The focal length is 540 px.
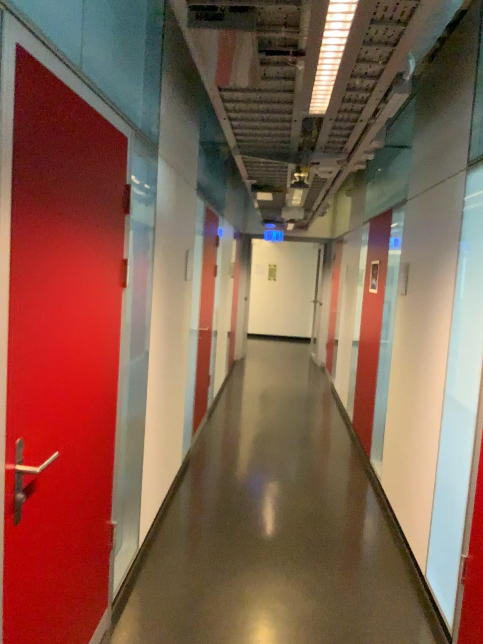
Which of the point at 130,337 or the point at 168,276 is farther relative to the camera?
the point at 168,276

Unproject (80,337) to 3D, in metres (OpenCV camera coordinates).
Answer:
(-0.54, 0.07, 1.81)

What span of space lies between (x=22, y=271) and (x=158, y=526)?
2395mm

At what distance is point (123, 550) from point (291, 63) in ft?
7.94

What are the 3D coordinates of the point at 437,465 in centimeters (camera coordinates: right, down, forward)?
(96, 73, 264)

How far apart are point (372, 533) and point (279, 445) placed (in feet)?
5.22

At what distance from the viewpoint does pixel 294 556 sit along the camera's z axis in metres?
3.06

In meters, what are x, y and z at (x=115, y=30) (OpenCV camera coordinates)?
(-0.62, -1.41, 2.67)

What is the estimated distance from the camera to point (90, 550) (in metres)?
2.08

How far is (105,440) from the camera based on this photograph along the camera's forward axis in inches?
87.2

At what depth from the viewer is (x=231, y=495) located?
3785mm

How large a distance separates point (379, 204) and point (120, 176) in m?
2.98

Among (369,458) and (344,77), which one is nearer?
(344,77)

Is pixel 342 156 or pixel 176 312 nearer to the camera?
pixel 342 156

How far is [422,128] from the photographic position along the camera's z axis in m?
3.31

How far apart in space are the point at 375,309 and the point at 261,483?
5.84ft

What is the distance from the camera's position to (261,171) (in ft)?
13.5

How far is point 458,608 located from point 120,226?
6.77ft

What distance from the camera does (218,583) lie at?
2.75 metres

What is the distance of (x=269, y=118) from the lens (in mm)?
2551

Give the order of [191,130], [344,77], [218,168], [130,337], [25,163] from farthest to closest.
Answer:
[218,168] > [191,130] > [130,337] > [344,77] > [25,163]

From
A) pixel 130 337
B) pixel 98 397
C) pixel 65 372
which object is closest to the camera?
pixel 65 372

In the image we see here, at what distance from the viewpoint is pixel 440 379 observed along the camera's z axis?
8.75 feet
